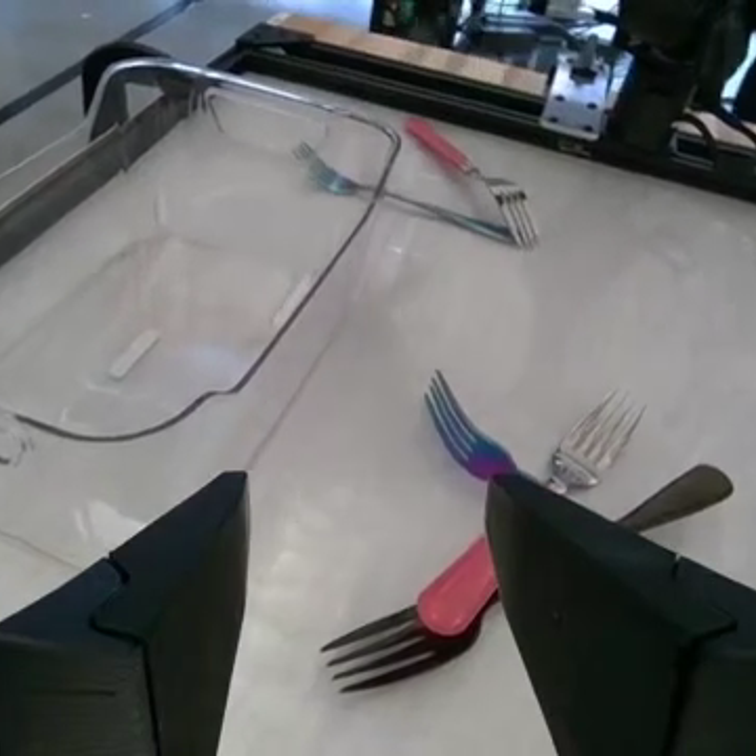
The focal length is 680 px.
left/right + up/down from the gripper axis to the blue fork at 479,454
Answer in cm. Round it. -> right: 8 cm, then down: 10 cm
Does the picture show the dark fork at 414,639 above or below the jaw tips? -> below
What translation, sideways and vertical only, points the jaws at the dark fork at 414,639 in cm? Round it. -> right: 3 cm, then down: 14 cm
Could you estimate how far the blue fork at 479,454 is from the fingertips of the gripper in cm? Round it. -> approx. 26 cm
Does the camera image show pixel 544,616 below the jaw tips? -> yes
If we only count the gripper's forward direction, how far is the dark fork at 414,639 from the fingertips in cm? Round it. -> approx. 13 cm
